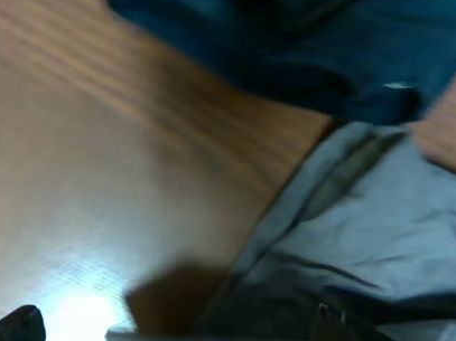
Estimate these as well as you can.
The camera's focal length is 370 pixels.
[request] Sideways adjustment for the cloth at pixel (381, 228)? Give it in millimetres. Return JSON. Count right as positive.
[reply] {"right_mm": 138}
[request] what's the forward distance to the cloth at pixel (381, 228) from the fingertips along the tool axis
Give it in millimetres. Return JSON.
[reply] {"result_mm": 141}
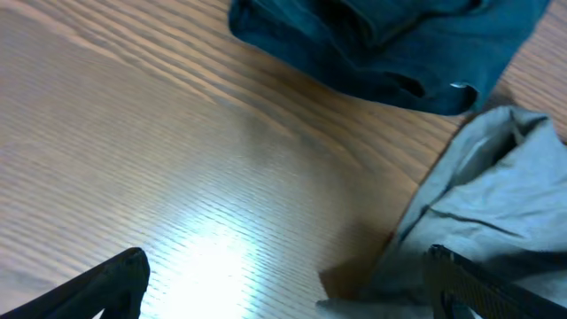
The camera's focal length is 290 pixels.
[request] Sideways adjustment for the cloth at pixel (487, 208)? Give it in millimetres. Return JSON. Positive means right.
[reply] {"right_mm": 180}
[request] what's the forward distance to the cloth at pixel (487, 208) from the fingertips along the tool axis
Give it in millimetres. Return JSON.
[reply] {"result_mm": 138}
